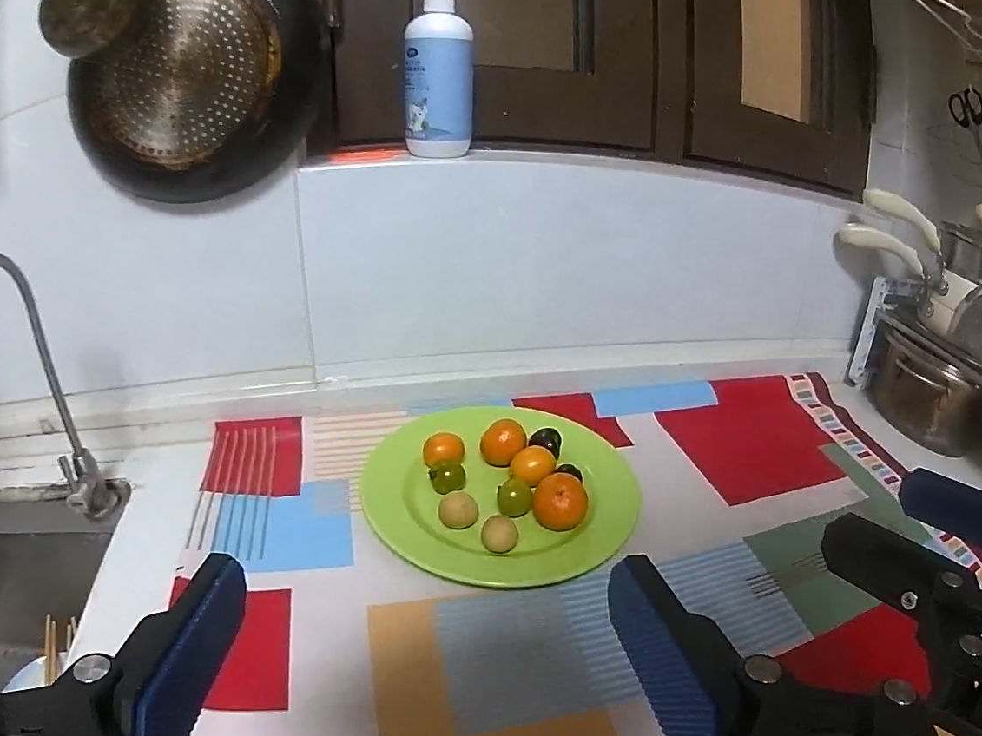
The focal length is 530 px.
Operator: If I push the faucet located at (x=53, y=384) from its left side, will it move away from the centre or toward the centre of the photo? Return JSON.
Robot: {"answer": "toward the centre"}
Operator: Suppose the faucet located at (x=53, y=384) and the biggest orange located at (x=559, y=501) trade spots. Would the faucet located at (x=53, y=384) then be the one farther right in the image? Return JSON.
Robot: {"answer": "yes"}
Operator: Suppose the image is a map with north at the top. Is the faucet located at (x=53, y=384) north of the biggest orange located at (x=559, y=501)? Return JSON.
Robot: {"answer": "yes"}
